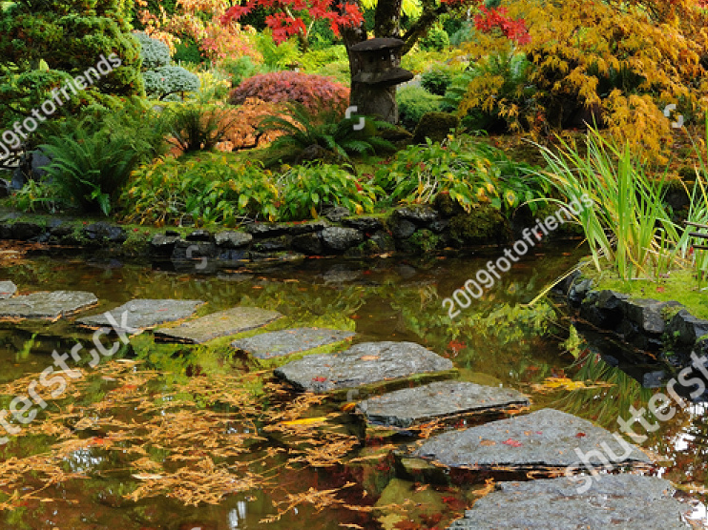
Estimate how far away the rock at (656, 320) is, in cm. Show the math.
Opposite edges: (625, 302), (684, 307)
Actual size ≈ 28.8 cm
Apparent size = √((684 − 625)² + (307 − 302)²) = 59 px
Focal length ≈ 900 px
Distance = focal length × actual size ÷ apparent size = 900 × 28.8 ÷ 59 = 439.3 cm
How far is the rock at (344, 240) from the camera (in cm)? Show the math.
Opposite edges: (320, 238), (364, 238)
Actual size ≈ 34.8 cm
Apparent size = 364 − 320 = 44 px
Distance = focal length × actual size ÷ apparent size = 900 × 34.8 ÷ 44 = 711.8 cm
